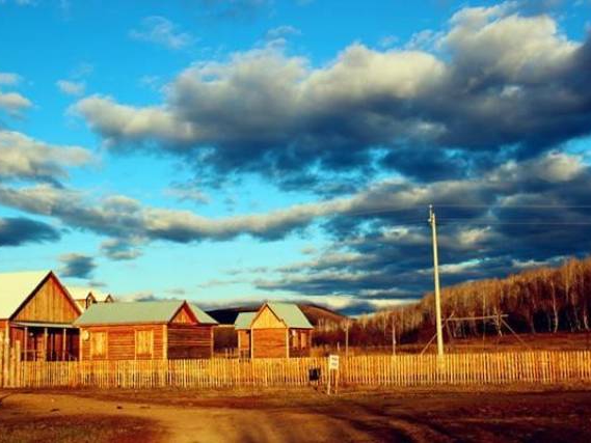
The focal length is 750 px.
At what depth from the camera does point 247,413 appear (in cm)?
2604

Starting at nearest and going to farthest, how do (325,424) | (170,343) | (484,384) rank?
(325,424)
(484,384)
(170,343)

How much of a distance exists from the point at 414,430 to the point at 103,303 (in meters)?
38.9

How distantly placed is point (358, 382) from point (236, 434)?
59.6 feet

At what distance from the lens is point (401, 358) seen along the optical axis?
37397 mm

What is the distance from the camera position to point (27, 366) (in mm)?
42712

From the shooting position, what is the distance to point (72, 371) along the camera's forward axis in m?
42.4

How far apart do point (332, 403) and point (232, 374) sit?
435 inches

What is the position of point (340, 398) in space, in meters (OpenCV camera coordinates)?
(1.90, 7.54, 31.63)

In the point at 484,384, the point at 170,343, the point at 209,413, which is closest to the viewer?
the point at 209,413

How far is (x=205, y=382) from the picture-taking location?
40.1 metres

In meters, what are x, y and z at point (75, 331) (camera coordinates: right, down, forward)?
(-18.04, 9.02, 61.20)

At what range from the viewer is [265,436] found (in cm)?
1954

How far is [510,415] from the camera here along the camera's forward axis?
72.7 ft

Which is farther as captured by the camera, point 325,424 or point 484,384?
point 484,384

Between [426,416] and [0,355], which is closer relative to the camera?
[426,416]

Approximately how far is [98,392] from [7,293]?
19843 millimetres

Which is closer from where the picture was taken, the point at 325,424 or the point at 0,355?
the point at 325,424

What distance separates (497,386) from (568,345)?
32.5 m

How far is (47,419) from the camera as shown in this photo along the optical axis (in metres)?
25.6

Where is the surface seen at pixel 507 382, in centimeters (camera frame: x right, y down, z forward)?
(1030, 783, 3617)

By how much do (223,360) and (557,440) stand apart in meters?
25.6

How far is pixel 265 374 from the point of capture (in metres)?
39.3
